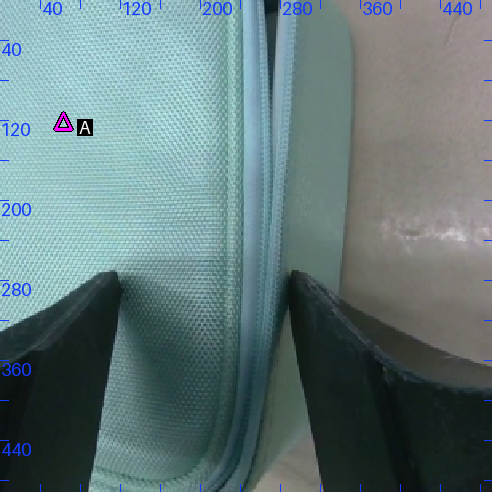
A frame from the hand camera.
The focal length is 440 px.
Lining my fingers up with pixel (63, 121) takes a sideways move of 49 mm left.
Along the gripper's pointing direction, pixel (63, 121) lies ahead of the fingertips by 47 mm.
